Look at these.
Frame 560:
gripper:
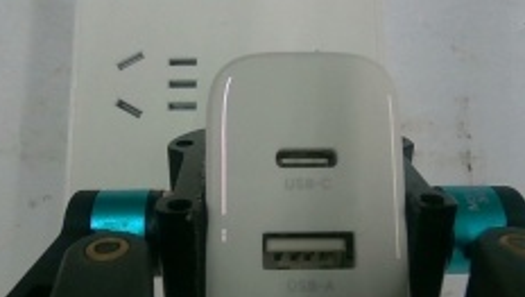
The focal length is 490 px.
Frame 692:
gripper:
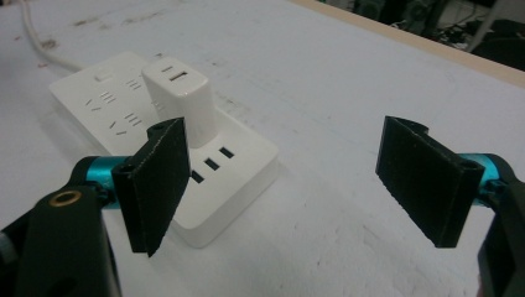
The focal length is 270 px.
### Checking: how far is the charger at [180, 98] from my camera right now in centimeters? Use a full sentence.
The camera sees the charger at [180, 98] at a depth of 16.2 centimeters.

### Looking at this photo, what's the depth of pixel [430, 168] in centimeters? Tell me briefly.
The camera is separated from pixel [430, 168] by 8.1 centimeters.

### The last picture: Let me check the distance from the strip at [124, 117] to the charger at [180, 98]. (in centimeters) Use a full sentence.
Measured point to point, the strip at [124, 117] and the charger at [180, 98] are 8.6 centimeters apart.

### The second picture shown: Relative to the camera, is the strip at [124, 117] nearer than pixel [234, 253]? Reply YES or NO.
NO.

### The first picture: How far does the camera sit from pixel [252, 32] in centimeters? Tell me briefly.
The scene depth at pixel [252, 32] is 14.0 centimeters.

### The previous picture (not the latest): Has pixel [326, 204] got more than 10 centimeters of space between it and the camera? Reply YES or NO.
NO.

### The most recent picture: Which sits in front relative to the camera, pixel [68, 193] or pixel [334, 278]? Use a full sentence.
Between pixel [68, 193] and pixel [334, 278], the one more in the foreground is pixel [68, 193].

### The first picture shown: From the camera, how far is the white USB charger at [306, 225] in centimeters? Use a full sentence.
The distance from the camera to the white USB charger at [306, 225] is 8.4 centimeters.

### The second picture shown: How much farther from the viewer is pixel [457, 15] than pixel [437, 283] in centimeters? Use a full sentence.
The camera's distance to pixel [457, 15] is greater than its distance to pixel [437, 283] by 178.4 centimeters.

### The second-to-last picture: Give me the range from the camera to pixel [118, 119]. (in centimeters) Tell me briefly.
The photo places pixel [118, 119] at a depth of 13.2 centimeters.

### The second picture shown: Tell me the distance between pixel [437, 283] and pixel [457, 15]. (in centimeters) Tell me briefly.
The straight-line distance between pixel [437, 283] and pixel [457, 15] is 245.4 centimeters.

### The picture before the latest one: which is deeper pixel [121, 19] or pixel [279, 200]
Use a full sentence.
Of pixel [121, 19] and pixel [279, 200], the one farther from the camera is pixel [121, 19].

